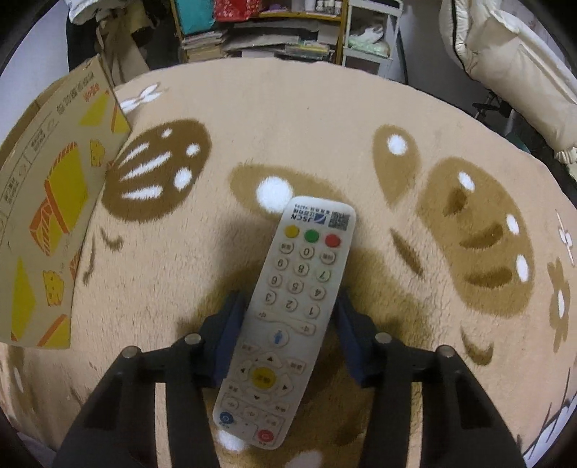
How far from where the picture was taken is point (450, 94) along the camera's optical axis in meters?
0.792

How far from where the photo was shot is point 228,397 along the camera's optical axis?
0.092 m

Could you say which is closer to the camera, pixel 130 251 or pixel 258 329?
pixel 258 329

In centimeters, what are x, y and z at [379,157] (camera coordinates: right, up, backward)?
(7.5, 6.7, -16.3)

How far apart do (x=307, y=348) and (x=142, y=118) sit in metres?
0.284

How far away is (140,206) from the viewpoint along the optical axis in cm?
14.5

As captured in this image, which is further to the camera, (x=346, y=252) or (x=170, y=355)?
(x=346, y=252)

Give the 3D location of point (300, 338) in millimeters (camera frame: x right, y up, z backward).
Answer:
(6, -47, -99)

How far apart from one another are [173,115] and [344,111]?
0.178 metres

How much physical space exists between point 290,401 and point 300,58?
1.056 metres

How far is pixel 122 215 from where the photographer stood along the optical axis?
0.467ft

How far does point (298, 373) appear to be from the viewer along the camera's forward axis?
0.092 m

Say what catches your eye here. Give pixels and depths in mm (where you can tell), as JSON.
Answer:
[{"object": "padded jacket", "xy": [511, 64]}, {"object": "bookshelf", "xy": [263, 32]}, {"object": "white remote control", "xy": [292, 317], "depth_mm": 104}, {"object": "beige patterned blanket", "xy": [252, 107], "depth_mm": 190}]

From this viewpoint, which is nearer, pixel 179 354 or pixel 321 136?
pixel 179 354

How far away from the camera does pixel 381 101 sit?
20.5cm

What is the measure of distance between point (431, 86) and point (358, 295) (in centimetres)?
133.8

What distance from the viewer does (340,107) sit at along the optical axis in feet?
0.632

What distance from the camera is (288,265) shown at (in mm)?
115
